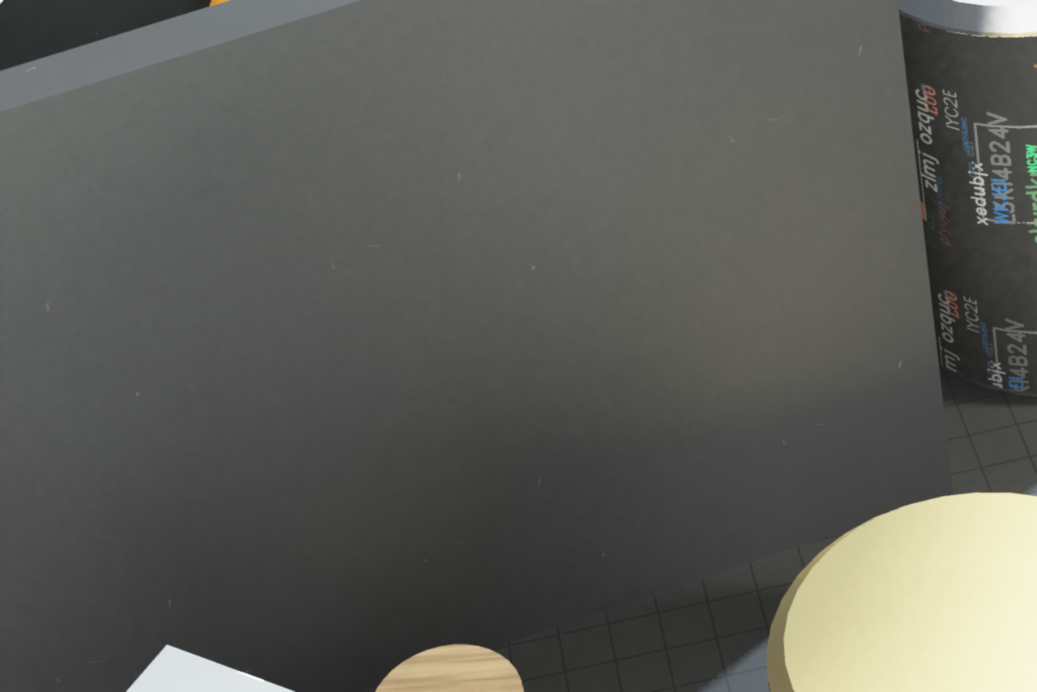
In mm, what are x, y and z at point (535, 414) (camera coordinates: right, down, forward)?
(3, 14, 515)

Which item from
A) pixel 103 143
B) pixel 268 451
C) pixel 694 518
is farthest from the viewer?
pixel 694 518

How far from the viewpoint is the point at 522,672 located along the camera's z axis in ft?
1.788

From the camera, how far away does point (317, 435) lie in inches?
19.82

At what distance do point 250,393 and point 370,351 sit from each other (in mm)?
25

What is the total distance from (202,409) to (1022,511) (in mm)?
169

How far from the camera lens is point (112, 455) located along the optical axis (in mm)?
493

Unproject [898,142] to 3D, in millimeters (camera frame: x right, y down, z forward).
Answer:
(77, -41, 496)

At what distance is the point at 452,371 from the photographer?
0.502 metres

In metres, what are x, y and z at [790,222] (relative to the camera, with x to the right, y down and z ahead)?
(0.056, -0.025, 0.501)

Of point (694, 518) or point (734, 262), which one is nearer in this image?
point (734, 262)

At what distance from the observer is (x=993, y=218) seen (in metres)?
0.544

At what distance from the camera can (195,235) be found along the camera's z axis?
1.532ft

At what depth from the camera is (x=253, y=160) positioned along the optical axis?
0.460m

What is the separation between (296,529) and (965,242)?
16.4cm

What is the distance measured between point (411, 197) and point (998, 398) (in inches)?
6.98

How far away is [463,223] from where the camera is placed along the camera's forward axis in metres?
0.481

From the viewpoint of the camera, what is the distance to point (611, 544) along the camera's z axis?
21.36 inches

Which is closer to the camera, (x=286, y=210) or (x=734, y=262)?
(x=286, y=210)

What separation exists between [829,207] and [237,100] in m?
0.127

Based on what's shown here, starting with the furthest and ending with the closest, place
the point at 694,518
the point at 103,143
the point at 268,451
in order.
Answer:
the point at 694,518 > the point at 268,451 > the point at 103,143

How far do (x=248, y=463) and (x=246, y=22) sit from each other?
0.100 meters

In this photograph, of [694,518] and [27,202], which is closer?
[27,202]
